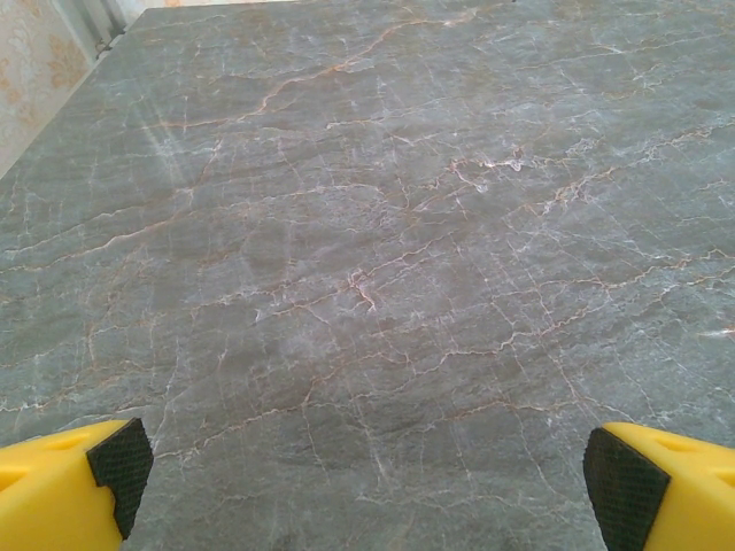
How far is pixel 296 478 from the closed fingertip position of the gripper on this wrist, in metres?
0.071

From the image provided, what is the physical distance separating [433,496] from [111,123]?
0.295 metres

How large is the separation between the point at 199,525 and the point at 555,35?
0.354m

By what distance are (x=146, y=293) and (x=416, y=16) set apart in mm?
289

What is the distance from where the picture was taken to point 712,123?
24.2 centimetres

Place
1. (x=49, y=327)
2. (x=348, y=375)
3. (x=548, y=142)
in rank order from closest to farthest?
(x=348, y=375) → (x=49, y=327) → (x=548, y=142)

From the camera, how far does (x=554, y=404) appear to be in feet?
0.521

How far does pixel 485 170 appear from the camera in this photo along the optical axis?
235 millimetres

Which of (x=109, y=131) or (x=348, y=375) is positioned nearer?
(x=348, y=375)

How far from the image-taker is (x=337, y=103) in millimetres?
283

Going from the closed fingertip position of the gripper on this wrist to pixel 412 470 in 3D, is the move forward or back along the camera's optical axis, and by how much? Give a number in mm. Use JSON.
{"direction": "forward", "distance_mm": 56}

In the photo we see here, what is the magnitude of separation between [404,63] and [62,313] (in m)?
0.253

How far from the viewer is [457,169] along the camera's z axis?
0.777 ft

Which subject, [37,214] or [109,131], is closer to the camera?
[37,214]

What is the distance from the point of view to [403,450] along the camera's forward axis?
15.4 cm

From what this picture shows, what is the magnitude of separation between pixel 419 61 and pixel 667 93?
15.1 centimetres

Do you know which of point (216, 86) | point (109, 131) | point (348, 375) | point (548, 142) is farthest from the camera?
point (216, 86)

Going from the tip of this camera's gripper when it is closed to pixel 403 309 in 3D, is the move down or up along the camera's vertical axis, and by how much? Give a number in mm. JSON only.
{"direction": "up", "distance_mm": 21}

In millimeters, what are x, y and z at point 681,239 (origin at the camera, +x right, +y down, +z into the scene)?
(141, -16, 197)

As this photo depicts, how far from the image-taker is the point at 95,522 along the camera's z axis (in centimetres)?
7.7

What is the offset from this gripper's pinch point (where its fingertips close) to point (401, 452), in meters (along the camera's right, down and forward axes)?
(0.012, 0.025, 0.060)

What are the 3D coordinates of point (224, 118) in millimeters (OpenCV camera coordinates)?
(-87, -100, 285)

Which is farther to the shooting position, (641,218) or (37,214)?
(37,214)

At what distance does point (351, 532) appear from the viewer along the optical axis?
0.140 m

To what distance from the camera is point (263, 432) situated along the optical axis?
16.2cm

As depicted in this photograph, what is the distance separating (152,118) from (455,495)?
0.928 ft

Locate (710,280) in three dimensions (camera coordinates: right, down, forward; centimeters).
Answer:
(14.3, 0.2, 18.3)
